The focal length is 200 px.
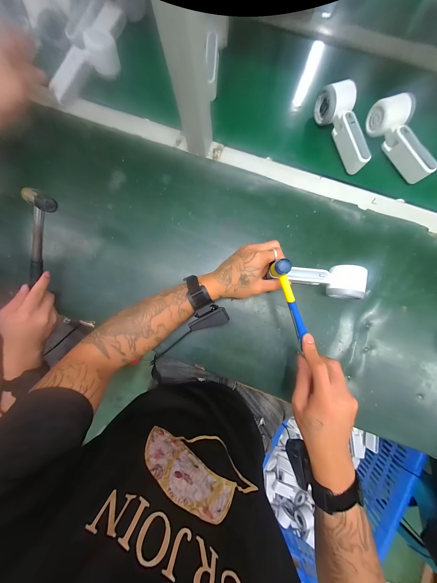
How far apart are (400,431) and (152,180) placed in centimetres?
67.1

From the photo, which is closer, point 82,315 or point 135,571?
point 135,571

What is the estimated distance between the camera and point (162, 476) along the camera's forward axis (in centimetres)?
21.5

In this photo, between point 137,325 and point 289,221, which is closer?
point 137,325

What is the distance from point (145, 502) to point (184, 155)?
1.669 ft

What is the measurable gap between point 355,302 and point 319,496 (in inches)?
12.06

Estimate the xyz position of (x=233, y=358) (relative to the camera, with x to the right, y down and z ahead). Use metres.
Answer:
(0.029, 0.129, 0.380)

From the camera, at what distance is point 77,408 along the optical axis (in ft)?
0.780

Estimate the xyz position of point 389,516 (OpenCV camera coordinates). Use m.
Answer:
(0.558, 0.736, 0.646)

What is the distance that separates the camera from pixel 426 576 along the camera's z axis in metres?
0.894

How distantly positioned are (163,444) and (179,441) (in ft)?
0.104

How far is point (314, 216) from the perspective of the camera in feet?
1.263

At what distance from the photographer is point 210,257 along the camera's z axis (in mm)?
391

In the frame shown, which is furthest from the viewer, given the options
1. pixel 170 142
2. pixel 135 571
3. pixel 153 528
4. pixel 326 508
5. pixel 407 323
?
pixel 170 142

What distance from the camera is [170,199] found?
1.305ft

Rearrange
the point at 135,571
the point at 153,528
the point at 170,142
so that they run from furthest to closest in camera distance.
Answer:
the point at 170,142 → the point at 153,528 → the point at 135,571

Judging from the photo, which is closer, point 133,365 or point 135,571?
point 135,571

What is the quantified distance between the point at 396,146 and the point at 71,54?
2.069ft

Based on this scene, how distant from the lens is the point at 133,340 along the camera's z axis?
31.5 centimetres

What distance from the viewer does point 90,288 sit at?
1.305 feet

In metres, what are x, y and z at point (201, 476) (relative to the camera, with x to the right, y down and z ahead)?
(-0.020, 0.229, 0.244)

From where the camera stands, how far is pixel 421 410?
14.13 inches

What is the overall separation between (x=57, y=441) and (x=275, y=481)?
35.76 inches
